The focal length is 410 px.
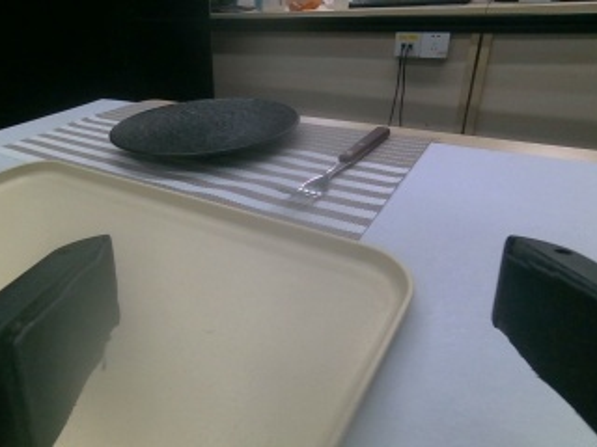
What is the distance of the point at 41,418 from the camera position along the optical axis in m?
0.06

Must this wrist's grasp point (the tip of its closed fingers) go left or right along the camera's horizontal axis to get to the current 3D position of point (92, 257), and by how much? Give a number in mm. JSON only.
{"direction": "left", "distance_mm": 40}

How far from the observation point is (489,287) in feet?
0.75

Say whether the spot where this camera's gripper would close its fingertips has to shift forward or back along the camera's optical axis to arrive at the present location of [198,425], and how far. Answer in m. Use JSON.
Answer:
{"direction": "forward", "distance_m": 0.043}

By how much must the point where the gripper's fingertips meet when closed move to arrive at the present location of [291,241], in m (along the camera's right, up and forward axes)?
(-0.005, -0.005, 0.150)

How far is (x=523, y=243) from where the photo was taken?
0.09 meters

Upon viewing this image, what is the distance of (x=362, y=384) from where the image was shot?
16.2cm

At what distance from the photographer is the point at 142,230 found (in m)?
0.28

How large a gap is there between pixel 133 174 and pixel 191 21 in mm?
1078

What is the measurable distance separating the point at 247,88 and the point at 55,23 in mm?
905

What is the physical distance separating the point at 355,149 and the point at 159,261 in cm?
22.1

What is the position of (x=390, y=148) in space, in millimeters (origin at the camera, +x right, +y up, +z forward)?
(93, 77, 420)

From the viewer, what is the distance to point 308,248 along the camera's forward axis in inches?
10.06

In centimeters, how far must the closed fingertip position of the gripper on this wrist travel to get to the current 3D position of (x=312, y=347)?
9.3

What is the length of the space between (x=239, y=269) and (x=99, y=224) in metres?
0.12

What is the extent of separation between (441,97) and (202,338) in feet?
4.75

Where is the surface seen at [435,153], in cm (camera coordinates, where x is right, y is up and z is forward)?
(13.2, 6.8, 40.4)

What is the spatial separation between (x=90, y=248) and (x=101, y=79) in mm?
1081

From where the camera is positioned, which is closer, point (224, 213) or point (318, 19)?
point (224, 213)

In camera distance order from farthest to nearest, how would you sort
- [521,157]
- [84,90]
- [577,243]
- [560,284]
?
[84,90], [521,157], [577,243], [560,284]

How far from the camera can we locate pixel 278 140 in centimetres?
44.4

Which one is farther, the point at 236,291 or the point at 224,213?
the point at 224,213

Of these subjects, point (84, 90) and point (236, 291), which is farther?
point (84, 90)

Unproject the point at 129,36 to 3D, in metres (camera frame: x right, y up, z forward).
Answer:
(-0.450, 0.500, 1.043)

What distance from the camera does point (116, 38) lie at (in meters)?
1.00

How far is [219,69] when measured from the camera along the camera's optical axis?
5.551 ft

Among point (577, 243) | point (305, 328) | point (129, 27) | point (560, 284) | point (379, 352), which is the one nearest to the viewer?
point (560, 284)
